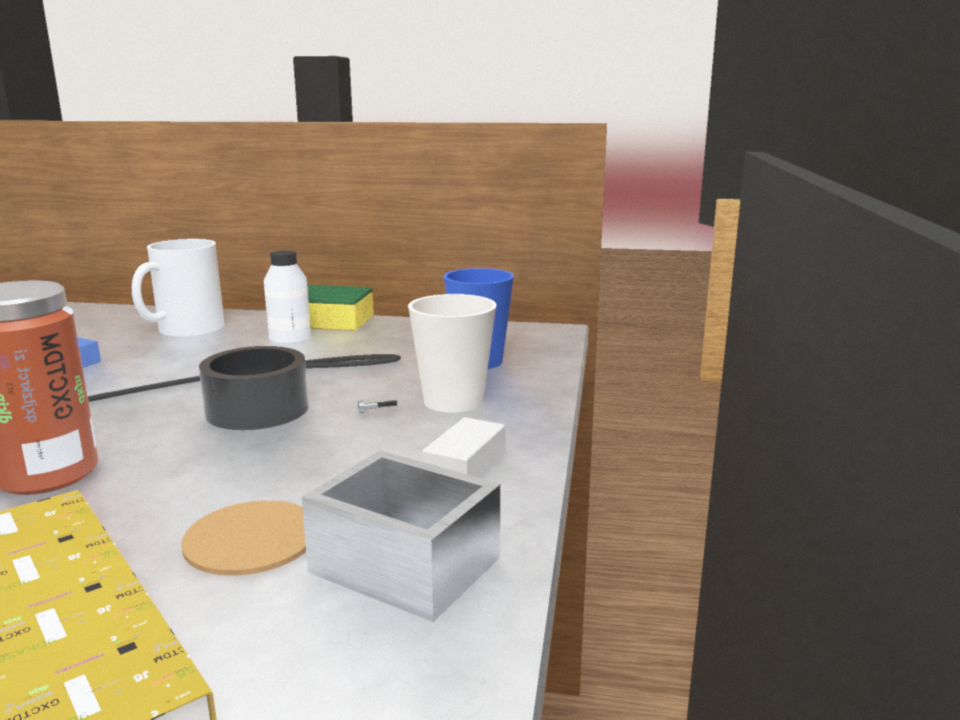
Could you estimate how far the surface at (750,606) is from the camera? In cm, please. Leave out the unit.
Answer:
75.1
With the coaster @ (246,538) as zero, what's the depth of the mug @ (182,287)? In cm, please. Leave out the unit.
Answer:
42.6
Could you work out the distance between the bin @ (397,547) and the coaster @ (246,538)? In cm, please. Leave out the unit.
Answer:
13.3
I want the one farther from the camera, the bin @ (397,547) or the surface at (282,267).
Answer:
surface at (282,267)
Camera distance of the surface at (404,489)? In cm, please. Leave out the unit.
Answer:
51.9
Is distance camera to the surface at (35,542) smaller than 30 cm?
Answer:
nope
